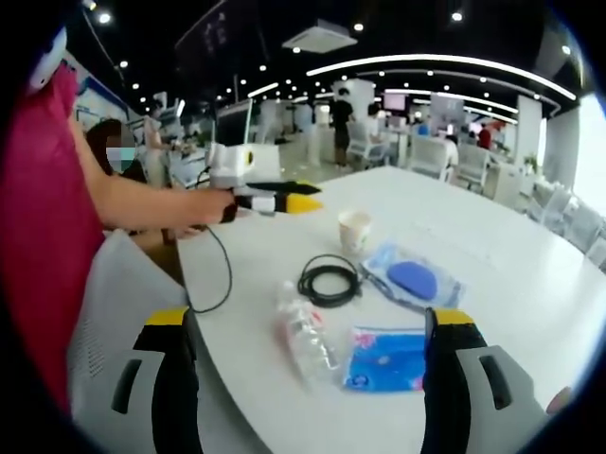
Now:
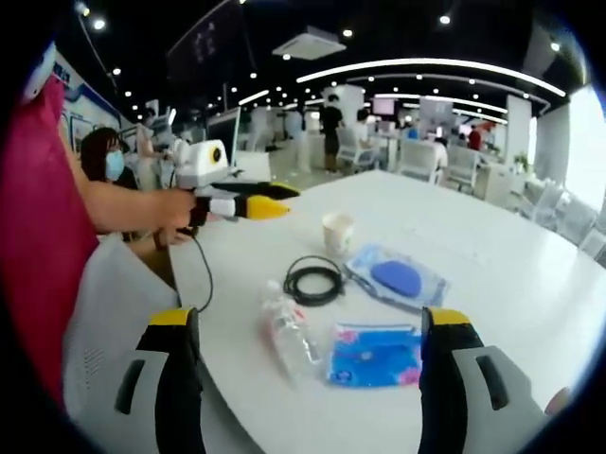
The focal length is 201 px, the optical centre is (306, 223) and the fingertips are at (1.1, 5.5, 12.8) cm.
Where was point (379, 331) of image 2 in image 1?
[396, 335]
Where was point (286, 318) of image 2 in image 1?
[303, 321]
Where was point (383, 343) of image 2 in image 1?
[401, 348]
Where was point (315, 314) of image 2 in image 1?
[332, 316]
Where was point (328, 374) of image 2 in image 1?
[344, 379]
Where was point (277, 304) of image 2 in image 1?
[294, 306]
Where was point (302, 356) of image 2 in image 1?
[319, 360]
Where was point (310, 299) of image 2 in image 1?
[325, 300]
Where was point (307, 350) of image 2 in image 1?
[325, 356]
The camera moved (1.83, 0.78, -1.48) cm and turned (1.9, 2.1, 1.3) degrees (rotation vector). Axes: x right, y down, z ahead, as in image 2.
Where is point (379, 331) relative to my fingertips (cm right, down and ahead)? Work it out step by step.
In image 1: (396, 335)
Lens distortion: too large to triangulate
Estimated depth ≈ 26.0 cm
Right of the camera ≈ 11.0 cm
Down from the camera ≈ 16.5 cm
Offset = (right, down, depth) - fingertips = (11.0, 16.5, 26.0) - (1.1, 5.5, 12.8) = (9.9, 11.0, 13.2) cm
Would the fingertips close on that exact spot? no
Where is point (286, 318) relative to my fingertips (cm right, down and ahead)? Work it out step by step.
In image 1: (303, 321)
Lens distortion: too large to triangulate
Estimated depth ≈ 24.9 cm
Right of the camera ≈ -2.8 cm
Down from the camera ≈ 12.9 cm
Offset = (right, down, depth) - fingertips = (-2.8, 12.9, 24.9) - (1.1, 5.5, 12.8) = (-3.9, 7.4, 12.1) cm
Would the fingertips close on that exact spot? no
